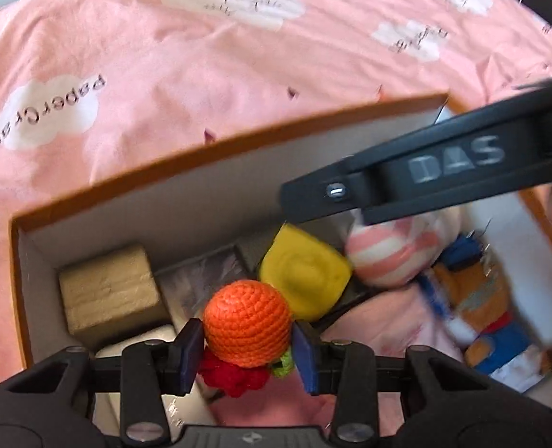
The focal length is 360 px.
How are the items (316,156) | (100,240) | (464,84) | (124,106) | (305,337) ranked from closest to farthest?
(305,337) < (100,240) < (316,156) < (124,106) < (464,84)

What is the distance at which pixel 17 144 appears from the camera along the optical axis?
284 mm

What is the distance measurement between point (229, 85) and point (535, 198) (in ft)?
0.941

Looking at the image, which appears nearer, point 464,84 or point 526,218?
point 526,218

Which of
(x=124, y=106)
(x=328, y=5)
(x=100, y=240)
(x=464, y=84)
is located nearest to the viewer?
(x=100, y=240)

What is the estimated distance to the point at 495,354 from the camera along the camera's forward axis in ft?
0.616

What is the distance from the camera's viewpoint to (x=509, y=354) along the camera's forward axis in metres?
0.186

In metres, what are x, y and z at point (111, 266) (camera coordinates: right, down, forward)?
(-0.095, 0.024, 0.190)

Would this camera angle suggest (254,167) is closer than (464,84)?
Yes

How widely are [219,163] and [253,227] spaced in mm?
77

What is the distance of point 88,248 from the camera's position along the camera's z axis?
0.185 m

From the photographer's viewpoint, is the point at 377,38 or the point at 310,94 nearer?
the point at 310,94

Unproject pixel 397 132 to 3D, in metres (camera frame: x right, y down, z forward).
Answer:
(0.087, -0.065, 0.237)

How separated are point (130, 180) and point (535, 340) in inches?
11.35

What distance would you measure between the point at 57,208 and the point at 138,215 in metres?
0.047

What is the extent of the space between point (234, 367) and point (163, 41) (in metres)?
0.384

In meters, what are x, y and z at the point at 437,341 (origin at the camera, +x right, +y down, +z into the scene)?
(0.105, 0.074, 0.205)

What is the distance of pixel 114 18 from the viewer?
0.376 metres

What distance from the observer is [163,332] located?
0.660 ft

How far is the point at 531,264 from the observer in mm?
200

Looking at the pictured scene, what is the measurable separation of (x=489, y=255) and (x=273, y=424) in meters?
0.188

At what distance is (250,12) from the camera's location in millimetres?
492

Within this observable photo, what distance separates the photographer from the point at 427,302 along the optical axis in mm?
215
